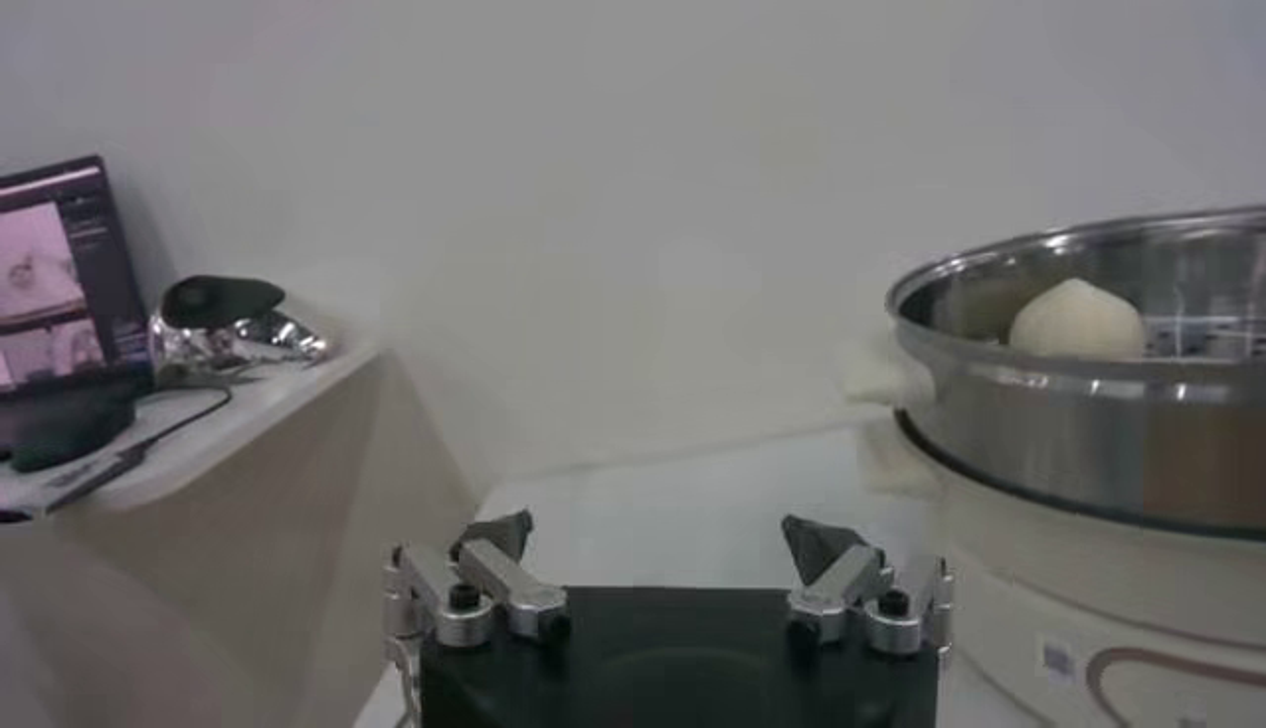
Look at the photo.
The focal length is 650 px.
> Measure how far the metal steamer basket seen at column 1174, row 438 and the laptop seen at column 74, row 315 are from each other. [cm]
94.9 centimeters.
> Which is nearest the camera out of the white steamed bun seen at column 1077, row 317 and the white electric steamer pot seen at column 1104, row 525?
The white electric steamer pot.
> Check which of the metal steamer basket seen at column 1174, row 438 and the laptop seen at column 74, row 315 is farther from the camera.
The laptop.
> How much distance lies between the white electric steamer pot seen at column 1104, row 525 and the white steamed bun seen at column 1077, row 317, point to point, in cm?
19.3 centimeters.
